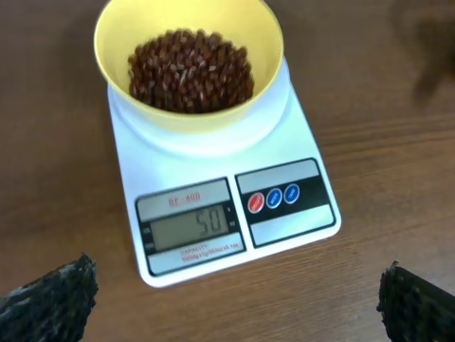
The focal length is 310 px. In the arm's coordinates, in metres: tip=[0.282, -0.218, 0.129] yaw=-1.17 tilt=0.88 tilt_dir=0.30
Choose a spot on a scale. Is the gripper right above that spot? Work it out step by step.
Scale: pixel (230, 199)
Going straight down, the gripper lands at: (216, 296)
Gap right in the picture: about 0.006 m
Gap up in the picture: about 0.067 m
Picture right, in the arm's axes = (cos(yaw), sin(yaw)) = (cos(-1.17), sin(-1.17)) = (0.390, -0.921)
Picture up, in the arm's axes = (-sin(yaw), cos(yaw)) = (0.921, 0.390)
Move = gap right * picture right + gap up * picture up = 0.006 * (0.390, -0.921) + 0.067 * (0.921, 0.390) = (0.064, 0.021) m
Goal = tip + move = (0.282, -0.218) + (0.064, 0.021) = (0.346, -0.197) m
Distance to move = sqrt(0.064^2 + 0.021^2) = 0.067 m
Lined up (within 0.02 m)? 0.067 >= 0.02, so no
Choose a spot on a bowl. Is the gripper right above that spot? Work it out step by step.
Bowl: pixel (134, 20)
Going straight down, the gripper lands at: (216, 296)
Gap right in the picture: about -0.071 m
Gap up in the picture: about 0.179 m
Picture right, in the arm's axes = (cos(yaw), sin(yaw)) = (cos(-1.17), sin(-1.17)) = (0.390, -0.921)
Picture up, in the arm's axes = (-sin(yaw), cos(yaw)) = (0.921, 0.390)
Move = gap right * picture right + gap up * picture up = -0.071 * (0.390, -0.921) + 0.179 * (0.921, 0.390) = (0.137, 0.135) m
Goal = tip + move = (0.282, -0.218) + (0.137, 0.135) = (0.419, -0.083) m
Distance to move = sqrt(0.137^2 + 0.135^2) = 0.192 m
Lined up (within 0.02 m)? 0.192 >= 0.02, so no
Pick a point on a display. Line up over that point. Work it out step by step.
Display: pixel (199, 224)
Going straight down, the gripper lands at: (216, 296)
Gap right in the picture: about -0.016 m
Gap up in the picture: about 0.048 m
Picture right, in the arm's axes = (cos(yaw), sin(yaw)) = (cos(-1.17), sin(-1.17)) = (0.390, -0.921)
Picture up, in the arm's axes = (-sin(yaw), cos(yaw)) = (0.921, 0.390)
Move = gap right * picture right + gap up * picture up = -0.016 * (0.390, -0.921) + 0.048 * (0.921, 0.390) = (0.038, 0.033) m
Goal = tip + move = (0.282, -0.218) + (0.038, 0.033) = (0.320, -0.185) m
Distance to move = sqrt(0.038^2 + 0.033^2) = 0.050 m
Lined up to begin with (within 0.02 m)? 0.050 >= 0.02, so no
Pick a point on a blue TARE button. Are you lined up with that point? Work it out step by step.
Blue TARE button: pixel (292, 191)
Going straight down, the gripper lands at: (216, 296)
Gap right in the picture: about 0.054 m
Gap up in the picture: about 0.076 m
Picture right, in the arm's axes = (cos(yaw), sin(yaw)) = (cos(-1.17), sin(-1.17)) = (0.390, -0.921)
Picture up, in the arm's axes = (-sin(yaw), cos(yaw)) = (0.921, 0.390)
Move = gap right * picture right + gap up * picture up = 0.054 * (0.390, -0.921) + 0.076 * (0.921, 0.390) = (0.091, -0.020) m
Goal = tip + move = (0.282, -0.218) + (0.091, -0.020) = (0.373, -0.238) m
Distance to move = sqrt(0.091^2 + (-0.020)^2) = 0.093 m
Lined up (within 0.02 m)? 0.093 >= 0.02, so no
